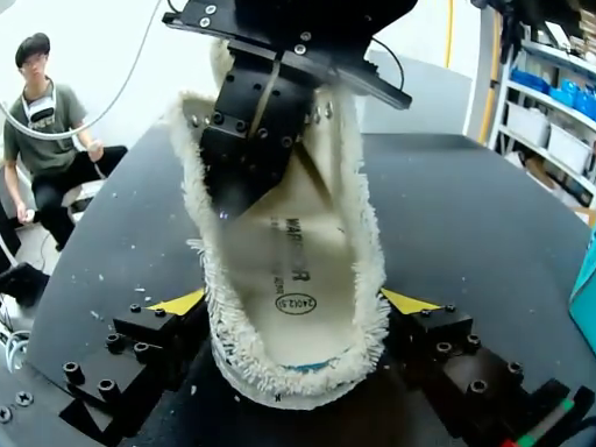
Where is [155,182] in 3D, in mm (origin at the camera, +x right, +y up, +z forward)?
(-154, 43, 232)

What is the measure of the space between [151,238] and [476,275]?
0.242 meters

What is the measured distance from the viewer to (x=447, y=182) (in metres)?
0.254

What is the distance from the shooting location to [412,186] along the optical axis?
239 millimetres

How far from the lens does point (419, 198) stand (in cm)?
22.1

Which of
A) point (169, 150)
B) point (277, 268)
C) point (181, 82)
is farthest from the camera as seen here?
point (181, 82)

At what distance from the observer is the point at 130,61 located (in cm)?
94.4

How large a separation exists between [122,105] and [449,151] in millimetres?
1631

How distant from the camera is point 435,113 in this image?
0.393 m

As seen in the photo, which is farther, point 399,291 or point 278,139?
point 399,291

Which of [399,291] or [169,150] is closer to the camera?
[399,291]

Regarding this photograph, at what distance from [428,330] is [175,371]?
8.6 cm

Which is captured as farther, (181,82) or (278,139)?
(181,82)

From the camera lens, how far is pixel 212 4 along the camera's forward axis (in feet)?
0.252

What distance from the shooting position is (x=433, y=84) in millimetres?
350

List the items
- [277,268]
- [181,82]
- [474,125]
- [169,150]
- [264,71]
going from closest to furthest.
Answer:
[264,71], [277,268], [169,150], [181,82], [474,125]

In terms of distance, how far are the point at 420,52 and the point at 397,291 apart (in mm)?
1889

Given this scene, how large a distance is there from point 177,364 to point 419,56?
1.975 m

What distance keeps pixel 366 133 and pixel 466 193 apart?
7.97 inches

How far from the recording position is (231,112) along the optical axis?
0.343 ft

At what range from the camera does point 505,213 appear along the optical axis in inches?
8.05

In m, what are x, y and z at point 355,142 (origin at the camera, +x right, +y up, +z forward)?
(0.025, 0.035, 0.102)

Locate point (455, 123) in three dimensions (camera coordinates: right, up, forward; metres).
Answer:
(0.344, 0.210, 0.424)
